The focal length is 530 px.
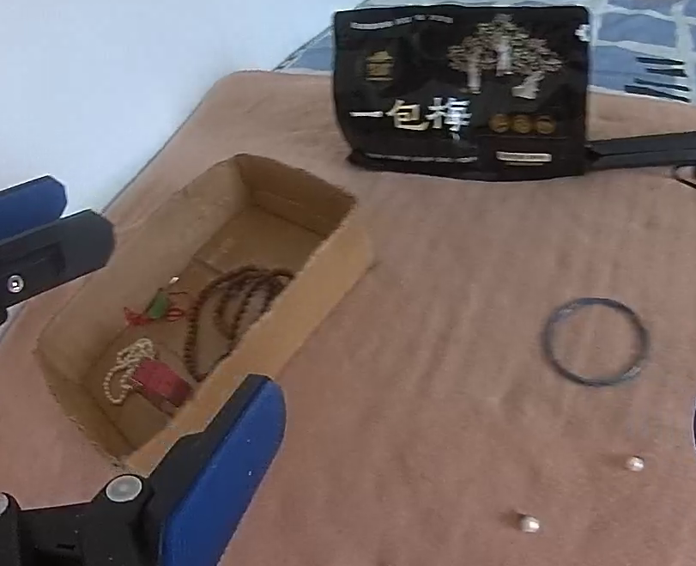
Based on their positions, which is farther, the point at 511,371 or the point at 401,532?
the point at 511,371

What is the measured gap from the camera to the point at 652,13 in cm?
66.2

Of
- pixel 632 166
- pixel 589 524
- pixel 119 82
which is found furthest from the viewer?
pixel 119 82

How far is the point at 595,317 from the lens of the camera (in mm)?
338

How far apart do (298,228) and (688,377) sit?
340mm

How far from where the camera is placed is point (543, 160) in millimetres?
434

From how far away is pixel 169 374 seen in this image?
32.9cm

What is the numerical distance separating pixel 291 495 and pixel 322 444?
0.040 meters

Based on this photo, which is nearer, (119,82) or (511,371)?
(511,371)

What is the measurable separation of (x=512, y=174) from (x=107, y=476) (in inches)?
16.96

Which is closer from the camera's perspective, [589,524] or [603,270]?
[589,524]

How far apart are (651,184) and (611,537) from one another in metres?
0.310

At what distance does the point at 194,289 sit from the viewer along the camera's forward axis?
0.458 meters

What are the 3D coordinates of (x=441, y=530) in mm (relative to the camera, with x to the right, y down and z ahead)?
(46, 142, 277)

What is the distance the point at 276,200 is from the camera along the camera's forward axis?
1.579 ft

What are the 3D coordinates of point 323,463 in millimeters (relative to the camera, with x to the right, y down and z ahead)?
(-20, 115, 326)

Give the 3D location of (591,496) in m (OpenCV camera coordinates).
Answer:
(0.130, 0.126, 0.261)

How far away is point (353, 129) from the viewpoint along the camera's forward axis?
0.490 m

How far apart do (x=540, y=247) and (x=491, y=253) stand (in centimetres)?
3.9

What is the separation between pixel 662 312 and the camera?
0.322 metres

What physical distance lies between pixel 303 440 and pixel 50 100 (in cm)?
46.5

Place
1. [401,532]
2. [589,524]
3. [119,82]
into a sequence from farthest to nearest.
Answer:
[119,82], [401,532], [589,524]

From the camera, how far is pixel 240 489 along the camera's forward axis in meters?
0.098
